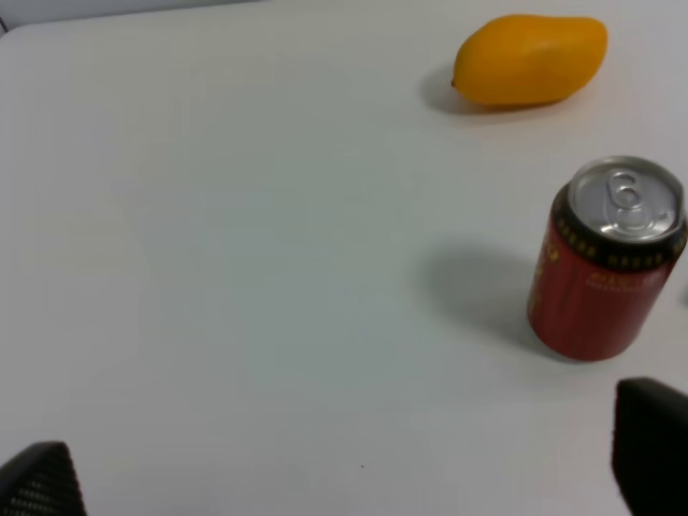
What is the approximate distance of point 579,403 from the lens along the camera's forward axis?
0.354 metres

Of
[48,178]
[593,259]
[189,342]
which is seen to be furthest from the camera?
[48,178]

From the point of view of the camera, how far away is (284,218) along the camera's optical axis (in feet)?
1.520

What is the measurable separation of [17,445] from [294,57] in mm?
390

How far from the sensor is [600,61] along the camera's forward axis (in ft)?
1.619

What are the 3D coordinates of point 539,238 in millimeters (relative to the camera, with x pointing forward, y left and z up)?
(432, -129, 10)

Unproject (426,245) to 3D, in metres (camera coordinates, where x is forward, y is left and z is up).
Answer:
(0.436, -0.056, 0.006)

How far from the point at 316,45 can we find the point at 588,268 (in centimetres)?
39.3

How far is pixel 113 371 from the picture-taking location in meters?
0.393

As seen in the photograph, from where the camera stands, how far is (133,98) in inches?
22.61

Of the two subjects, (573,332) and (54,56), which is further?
(54,56)

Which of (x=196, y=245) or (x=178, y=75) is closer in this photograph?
(x=196, y=245)

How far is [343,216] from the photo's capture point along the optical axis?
46.0 centimetres

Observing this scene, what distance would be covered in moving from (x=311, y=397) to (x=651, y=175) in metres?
0.208

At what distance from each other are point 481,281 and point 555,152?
0.449 feet

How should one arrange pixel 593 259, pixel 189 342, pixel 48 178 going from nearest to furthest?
pixel 593 259
pixel 189 342
pixel 48 178

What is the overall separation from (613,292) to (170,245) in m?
0.290

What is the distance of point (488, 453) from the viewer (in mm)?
340

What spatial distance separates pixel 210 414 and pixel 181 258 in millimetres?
123

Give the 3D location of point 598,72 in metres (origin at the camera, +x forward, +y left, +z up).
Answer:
(0.542, -0.210, 0.149)

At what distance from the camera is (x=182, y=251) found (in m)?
0.452

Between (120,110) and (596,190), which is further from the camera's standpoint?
(120,110)

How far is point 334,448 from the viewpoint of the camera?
34.8 cm
